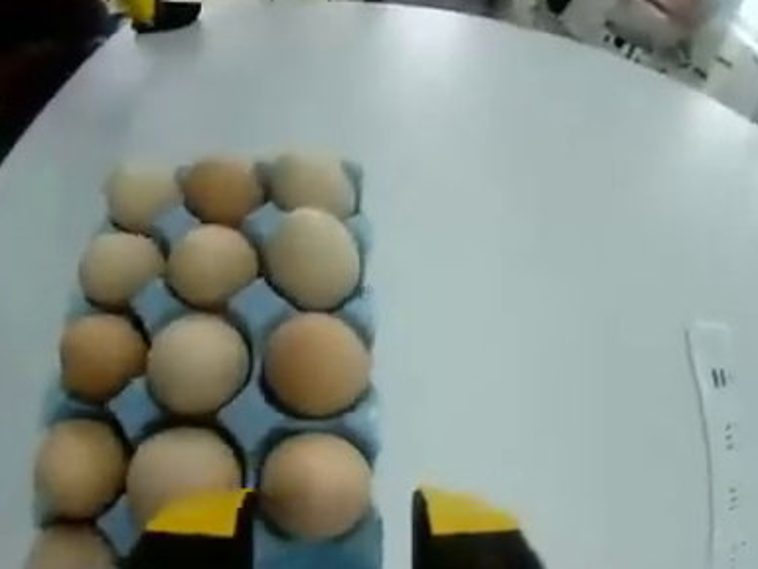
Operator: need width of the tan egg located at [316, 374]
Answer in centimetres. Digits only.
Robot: 3.8
